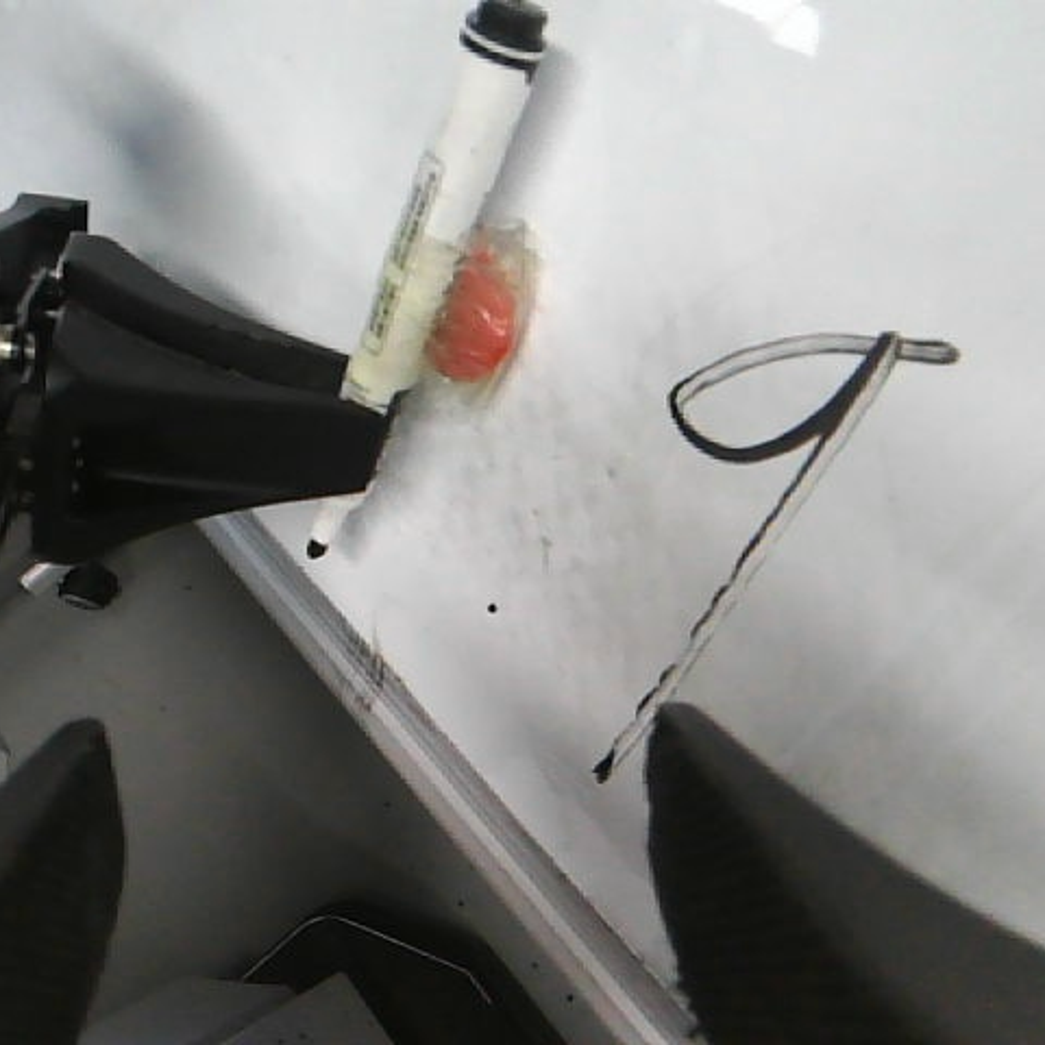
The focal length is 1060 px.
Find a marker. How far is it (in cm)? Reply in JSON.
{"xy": [503, 33], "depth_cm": 18.5}
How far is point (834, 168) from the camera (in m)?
0.173
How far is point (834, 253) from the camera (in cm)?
17.6
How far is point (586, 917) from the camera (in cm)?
25.1
